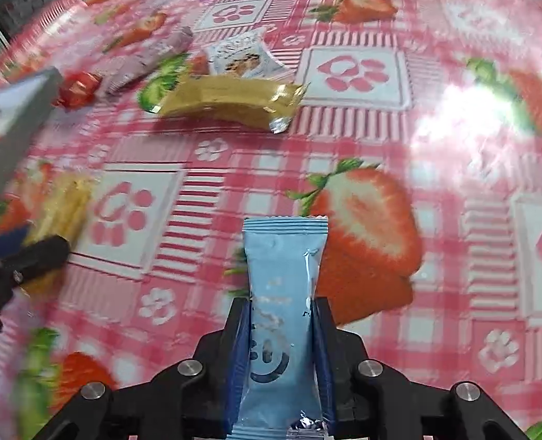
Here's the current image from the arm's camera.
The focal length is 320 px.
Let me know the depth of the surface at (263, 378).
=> Roughly 9.9cm.
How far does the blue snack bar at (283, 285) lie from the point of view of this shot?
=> Roughly 11.5cm.
